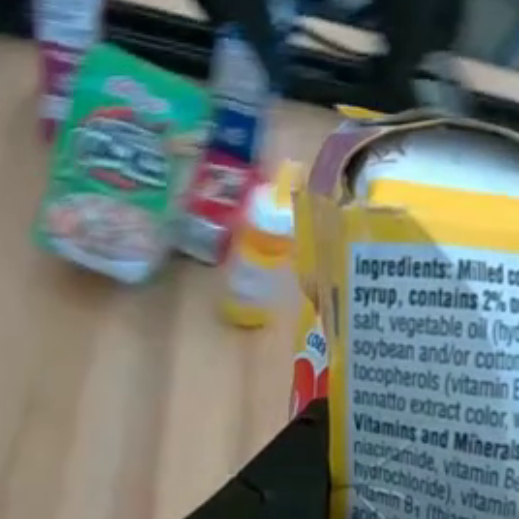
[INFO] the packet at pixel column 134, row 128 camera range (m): 0.352
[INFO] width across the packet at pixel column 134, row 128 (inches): 2.9
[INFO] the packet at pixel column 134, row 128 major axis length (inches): 4.7
